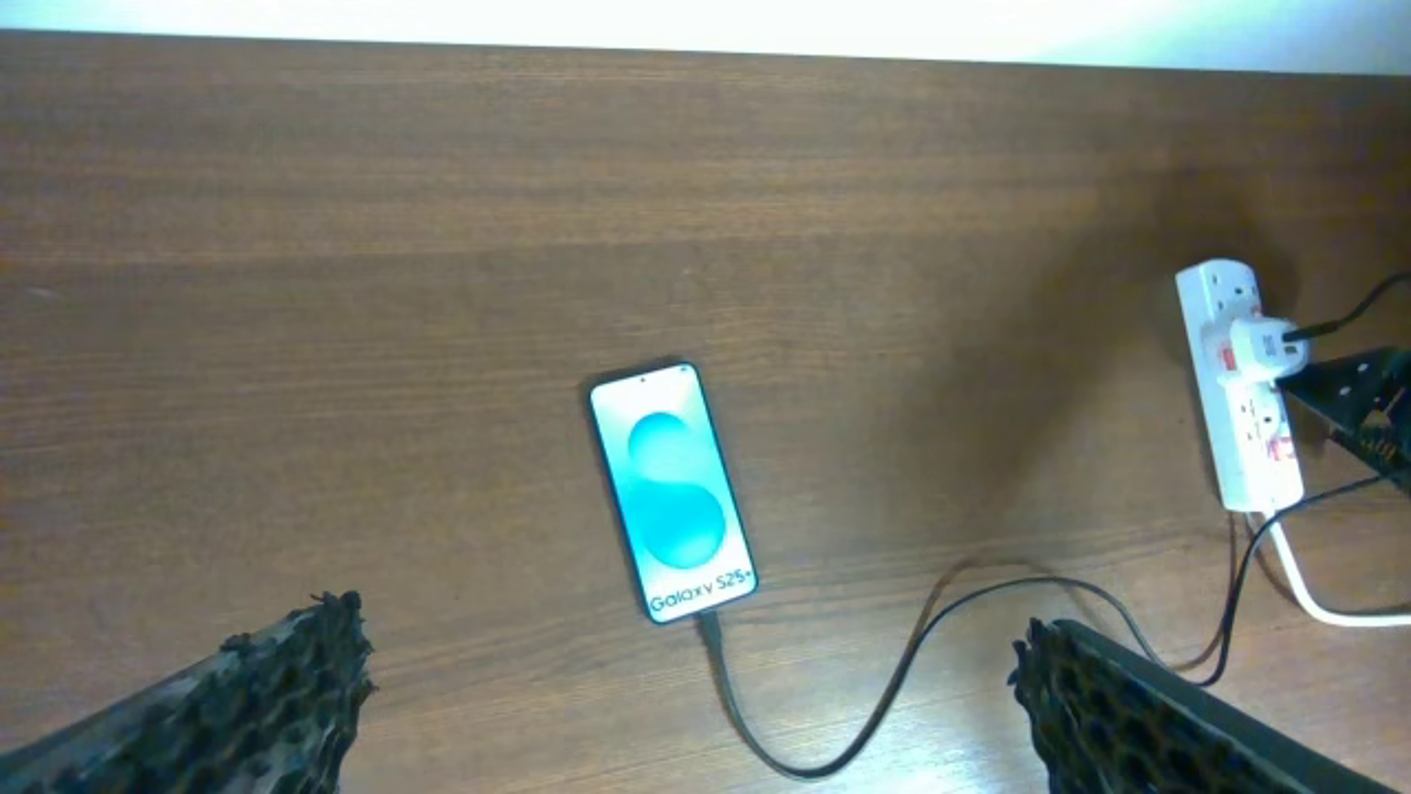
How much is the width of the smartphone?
Best guess: 7.5 cm.

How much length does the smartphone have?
15.9 cm, roughly.

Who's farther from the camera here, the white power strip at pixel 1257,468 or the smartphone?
The more distant is the white power strip.

